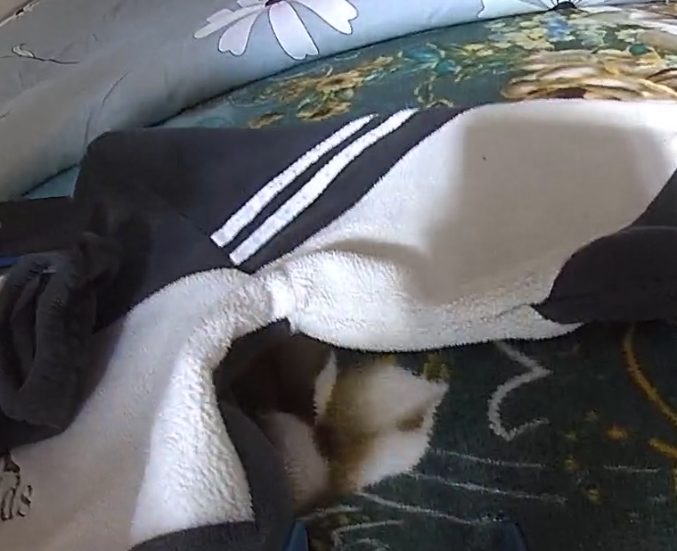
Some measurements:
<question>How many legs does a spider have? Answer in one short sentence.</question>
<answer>A spider has eight legs.</answer>
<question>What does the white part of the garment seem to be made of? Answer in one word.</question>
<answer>Fleece</answer>
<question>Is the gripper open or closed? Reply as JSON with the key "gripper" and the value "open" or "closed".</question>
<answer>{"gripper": "open"}</answer>
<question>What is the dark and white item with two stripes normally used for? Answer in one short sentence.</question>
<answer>It is normally worn as clothing to keep a person warm.</answer>
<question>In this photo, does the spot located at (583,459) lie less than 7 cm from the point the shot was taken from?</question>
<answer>No.</answer>
